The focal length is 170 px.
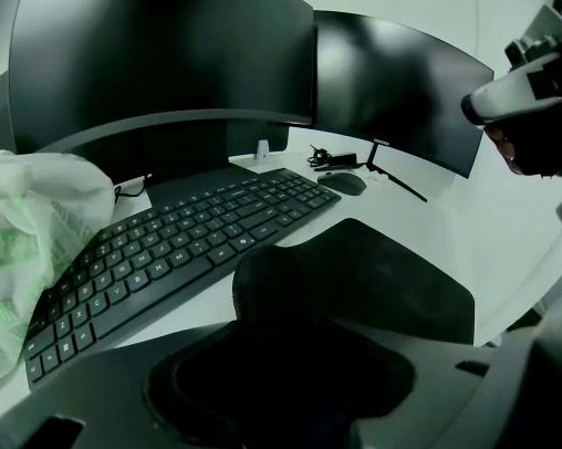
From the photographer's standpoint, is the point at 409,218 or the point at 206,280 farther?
the point at 409,218

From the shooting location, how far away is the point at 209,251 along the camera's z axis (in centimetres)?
14.1

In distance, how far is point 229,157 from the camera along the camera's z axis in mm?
458

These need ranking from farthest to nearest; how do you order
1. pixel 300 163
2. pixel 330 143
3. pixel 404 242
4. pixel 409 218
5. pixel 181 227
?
pixel 330 143
pixel 300 163
pixel 409 218
pixel 404 242
pixel 181 227

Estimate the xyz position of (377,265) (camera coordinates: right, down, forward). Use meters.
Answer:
(0.106, 0.044, 0.164)

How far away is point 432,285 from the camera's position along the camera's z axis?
5.64 inches

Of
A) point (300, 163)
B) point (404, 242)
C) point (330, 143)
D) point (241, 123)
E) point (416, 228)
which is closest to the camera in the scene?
point (404, 242)

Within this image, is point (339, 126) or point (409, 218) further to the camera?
point (339, 126)

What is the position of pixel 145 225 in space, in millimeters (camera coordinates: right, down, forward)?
(-144, -2, 149)

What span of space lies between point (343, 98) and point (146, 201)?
524 mm

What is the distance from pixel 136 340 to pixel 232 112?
0.327 m

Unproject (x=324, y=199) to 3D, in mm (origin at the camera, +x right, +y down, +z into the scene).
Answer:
(67, -39, 251)

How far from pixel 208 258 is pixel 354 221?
0.655ft

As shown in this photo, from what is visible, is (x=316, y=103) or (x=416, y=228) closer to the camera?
(x=416, y=228)

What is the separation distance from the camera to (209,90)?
213 millimetres

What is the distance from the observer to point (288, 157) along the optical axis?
0.533 m

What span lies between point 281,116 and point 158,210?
304mm

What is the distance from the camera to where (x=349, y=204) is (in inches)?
11.29

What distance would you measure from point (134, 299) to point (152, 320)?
0.020 metres

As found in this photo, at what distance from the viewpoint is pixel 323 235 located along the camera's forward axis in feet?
0.653

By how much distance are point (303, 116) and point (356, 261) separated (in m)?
0.366

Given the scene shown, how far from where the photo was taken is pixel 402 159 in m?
0.517

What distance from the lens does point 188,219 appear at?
165mm
